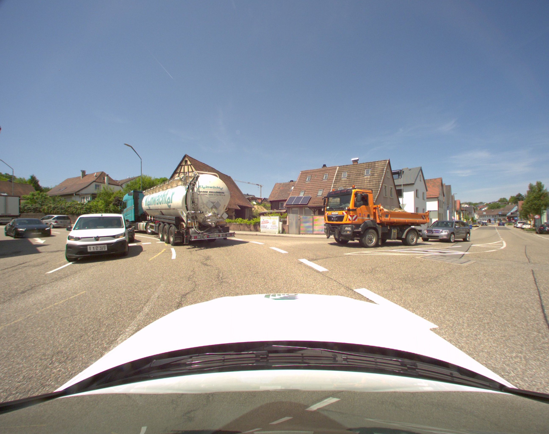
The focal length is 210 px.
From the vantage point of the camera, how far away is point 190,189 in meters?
9.49

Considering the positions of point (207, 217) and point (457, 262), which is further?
point (207, 217)

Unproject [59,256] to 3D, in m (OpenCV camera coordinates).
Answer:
(-9.43, 1.73, 8.85)

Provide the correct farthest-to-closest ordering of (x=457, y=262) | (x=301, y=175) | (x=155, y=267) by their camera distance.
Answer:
(x=301, y=175)
(x=457, y=262)
(x=155, y=267)

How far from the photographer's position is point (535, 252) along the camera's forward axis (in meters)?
10.2

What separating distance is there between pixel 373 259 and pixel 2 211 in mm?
44421

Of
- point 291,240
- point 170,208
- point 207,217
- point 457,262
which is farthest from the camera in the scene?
point 291,240

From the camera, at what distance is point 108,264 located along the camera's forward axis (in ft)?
23.6

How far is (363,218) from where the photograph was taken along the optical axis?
10.3 metres

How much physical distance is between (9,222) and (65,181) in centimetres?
2965

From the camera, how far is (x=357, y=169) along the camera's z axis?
81.9 feet

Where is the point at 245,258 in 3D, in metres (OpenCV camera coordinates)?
(-1.18, 1.54, 7.45)

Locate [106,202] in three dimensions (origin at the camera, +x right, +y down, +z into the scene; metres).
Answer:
(-22.93, -1.79, 27.44)

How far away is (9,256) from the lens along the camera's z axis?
9.19m

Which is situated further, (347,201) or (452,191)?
(452,191)

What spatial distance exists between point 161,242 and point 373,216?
12994 mm

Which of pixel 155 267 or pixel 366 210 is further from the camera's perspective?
pixel 366 210

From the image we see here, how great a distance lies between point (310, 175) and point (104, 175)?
4492 cm

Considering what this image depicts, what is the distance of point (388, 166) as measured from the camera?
23870 mm

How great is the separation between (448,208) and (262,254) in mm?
69053

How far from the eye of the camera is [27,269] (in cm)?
663

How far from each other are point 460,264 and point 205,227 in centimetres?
1164

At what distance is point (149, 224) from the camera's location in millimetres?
17191
